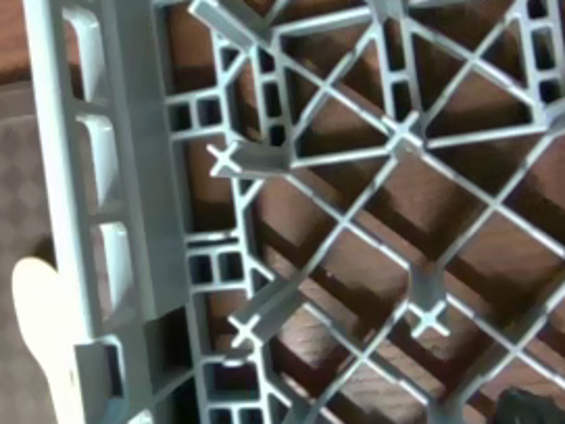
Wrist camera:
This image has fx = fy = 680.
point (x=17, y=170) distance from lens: 32.3 cm
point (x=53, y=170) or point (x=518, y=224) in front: point (x=53, y=170)
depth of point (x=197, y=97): 28.8 cm
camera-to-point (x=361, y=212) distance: 28.8 cm
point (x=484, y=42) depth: 26.4 cm
